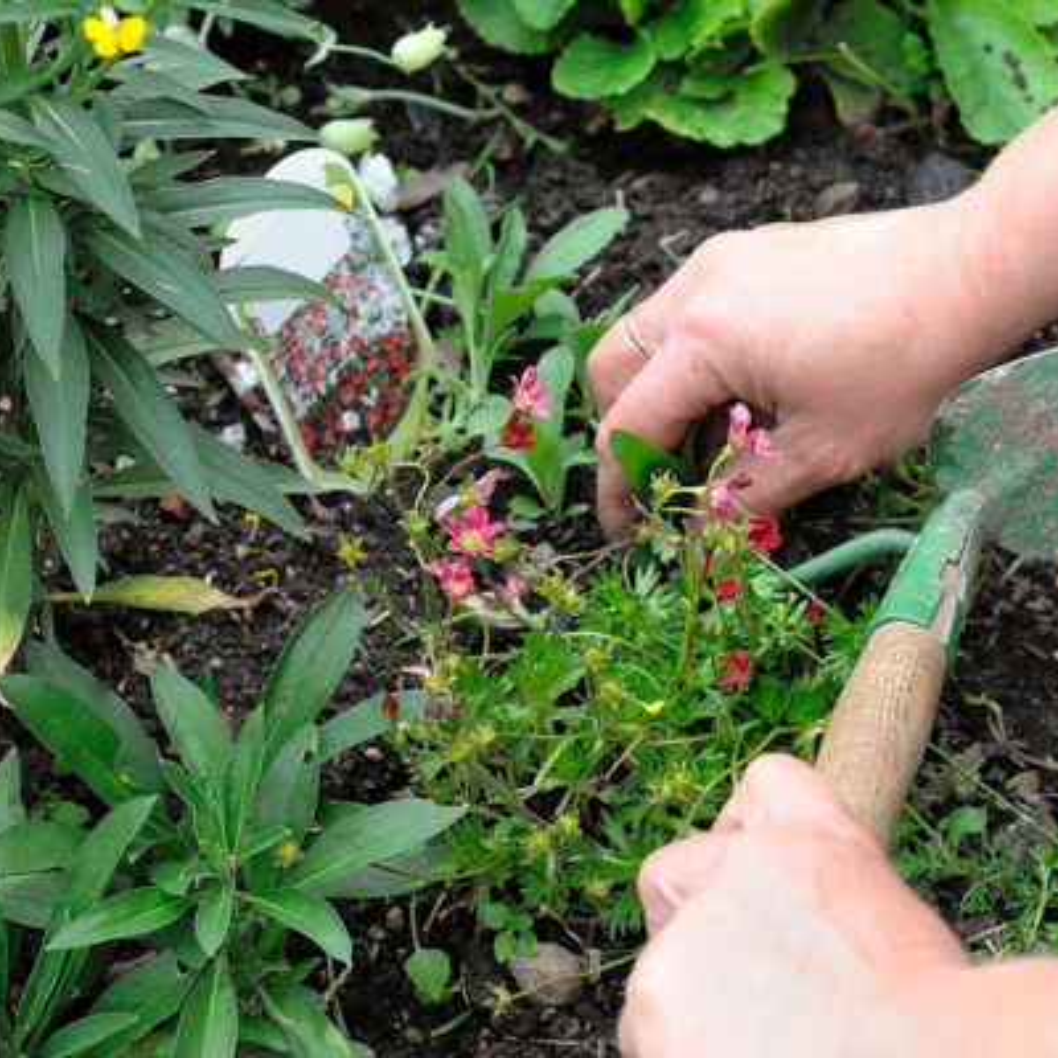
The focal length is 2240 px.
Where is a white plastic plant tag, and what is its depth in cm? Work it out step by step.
Position in the image: (326, 339)
Endpoints: (302, 152), (358, 488)
Apparent span = sqrt((358 - 302)**2 + (488 - 152)**2) = 341 px
Physical span ~ 9.9 cm
Depth = focal length * physical span / apparent span = 2240 * 9.9 / 341 = 65.0 cm
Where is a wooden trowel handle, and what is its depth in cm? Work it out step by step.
Position in the image: (884, 723)
Endpoints: (858, 821), (911, 625)
Apparent span = sqrt((911 - 858)**2 + (821 - 625)**2) = 203 px
Physical span ~ 4.9 cm
Depth = focal length * physical span / apparent span = 2240 * 4.9 / 203 = 54.1 cm
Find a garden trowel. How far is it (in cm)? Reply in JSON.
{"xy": [1019, 501], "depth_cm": 60.4}
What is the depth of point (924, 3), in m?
0.777
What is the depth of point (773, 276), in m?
0.597
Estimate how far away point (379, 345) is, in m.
0.665
